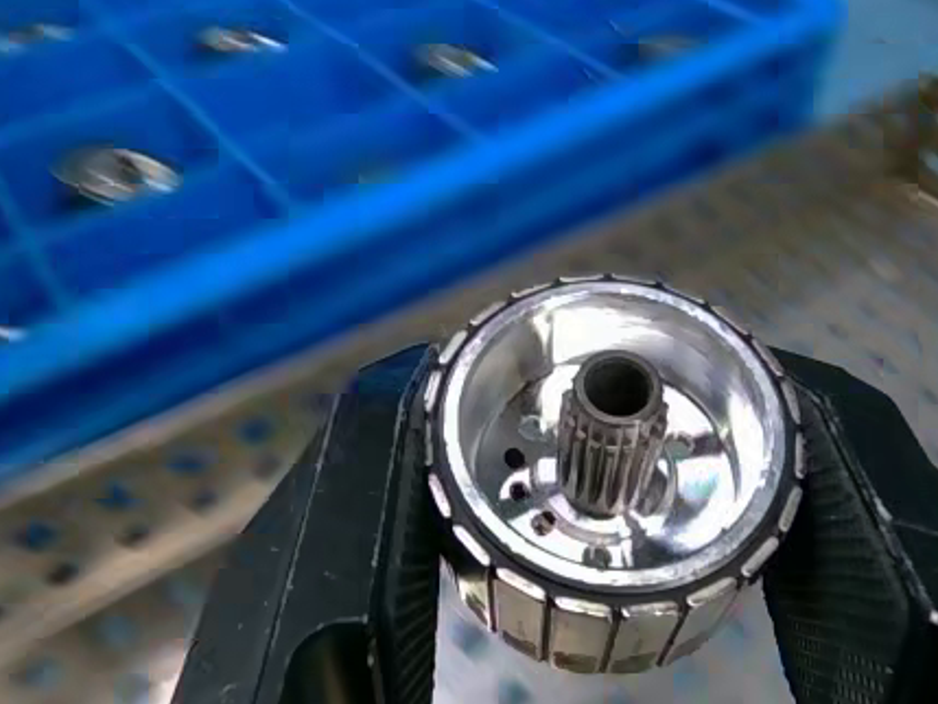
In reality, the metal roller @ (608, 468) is 31 mm wide.
